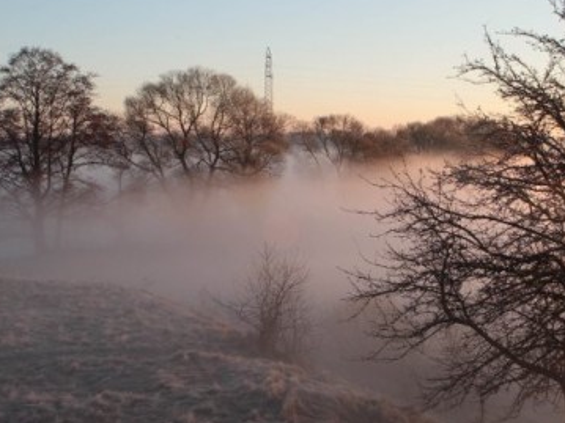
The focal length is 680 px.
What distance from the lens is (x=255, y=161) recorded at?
47622 millimetres

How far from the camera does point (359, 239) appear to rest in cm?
4964

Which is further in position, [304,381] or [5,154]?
[5,154]

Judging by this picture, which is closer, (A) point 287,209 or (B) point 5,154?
(B) point 5,154

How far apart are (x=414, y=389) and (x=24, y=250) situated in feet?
109

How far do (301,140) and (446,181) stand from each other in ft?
206

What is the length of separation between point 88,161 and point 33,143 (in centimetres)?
324

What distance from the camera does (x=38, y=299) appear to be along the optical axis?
2402cm

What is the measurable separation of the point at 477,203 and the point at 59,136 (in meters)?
31.1

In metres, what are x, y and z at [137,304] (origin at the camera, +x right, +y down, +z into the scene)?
(-4.89, 3.18, 24.02)

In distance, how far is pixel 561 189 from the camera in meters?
9.61

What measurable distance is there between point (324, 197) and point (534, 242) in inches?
2194

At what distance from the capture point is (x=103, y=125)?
38.1 metres

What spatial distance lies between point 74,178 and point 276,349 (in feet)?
75.0

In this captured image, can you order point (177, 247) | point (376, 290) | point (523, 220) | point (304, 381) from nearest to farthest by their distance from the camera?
point (523, 220), point (376, 290), point (304, 381), point (177, 247)

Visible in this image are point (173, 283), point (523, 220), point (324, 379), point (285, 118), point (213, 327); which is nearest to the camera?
point (523, 220)

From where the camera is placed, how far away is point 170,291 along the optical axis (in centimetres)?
3333

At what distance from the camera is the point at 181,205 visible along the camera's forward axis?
46608 mm

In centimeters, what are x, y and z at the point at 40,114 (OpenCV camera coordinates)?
(-1230, -499, 3656)

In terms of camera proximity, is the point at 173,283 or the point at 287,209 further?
the point at 287,209

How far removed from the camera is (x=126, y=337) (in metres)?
18.9

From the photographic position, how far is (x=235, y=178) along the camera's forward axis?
47.4 m

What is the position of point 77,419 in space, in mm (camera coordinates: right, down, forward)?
(-3611, 3705, 12633)
